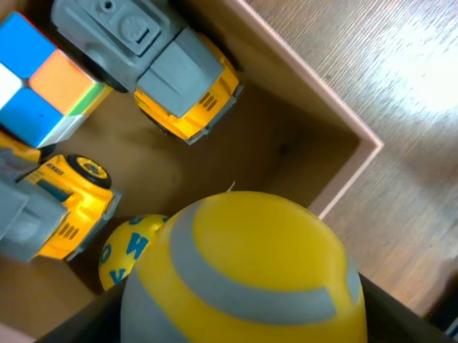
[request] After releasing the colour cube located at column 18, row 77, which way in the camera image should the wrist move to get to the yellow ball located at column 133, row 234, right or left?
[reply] Right
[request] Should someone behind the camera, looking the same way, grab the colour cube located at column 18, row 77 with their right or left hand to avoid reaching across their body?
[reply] Left
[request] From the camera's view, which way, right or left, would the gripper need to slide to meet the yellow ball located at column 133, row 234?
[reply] Left
